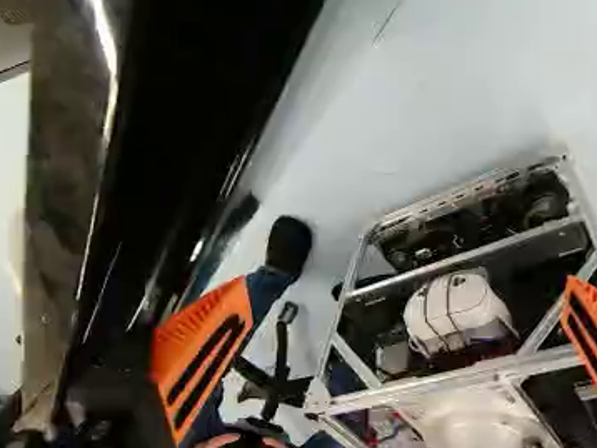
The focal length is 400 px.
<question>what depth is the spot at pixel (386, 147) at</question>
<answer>About 96.4 cm.</answer>
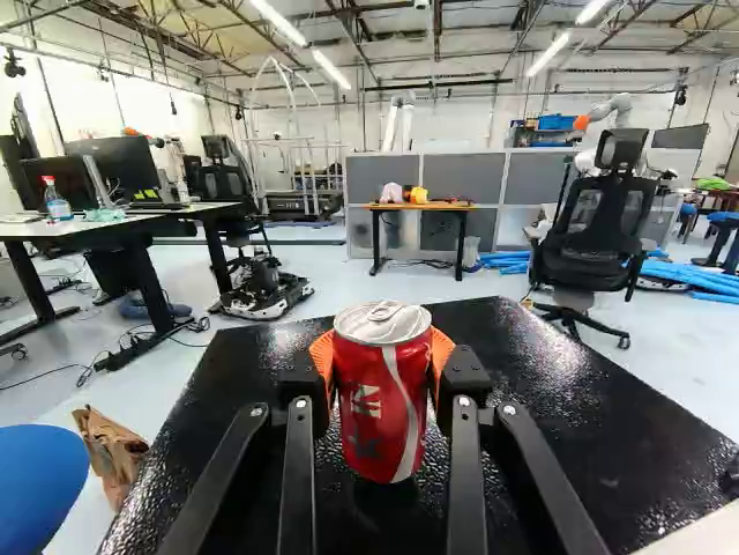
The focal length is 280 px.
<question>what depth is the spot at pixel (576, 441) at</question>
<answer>About 22.4 cm.</answer>
